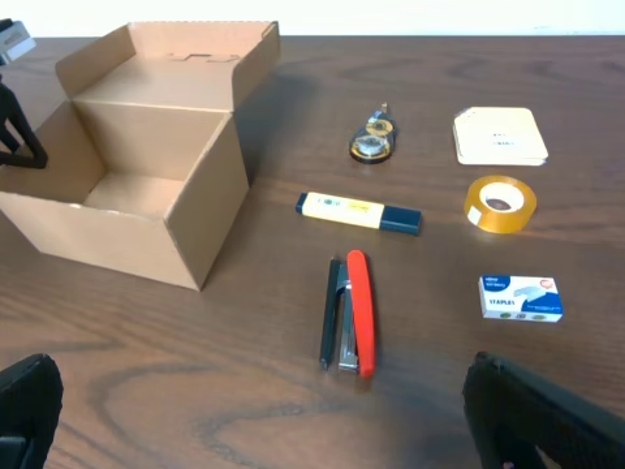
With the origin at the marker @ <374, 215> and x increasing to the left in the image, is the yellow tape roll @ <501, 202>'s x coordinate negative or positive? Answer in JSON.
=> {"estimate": "negative"}
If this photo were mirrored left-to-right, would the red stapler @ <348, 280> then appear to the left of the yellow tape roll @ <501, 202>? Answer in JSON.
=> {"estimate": "no"}
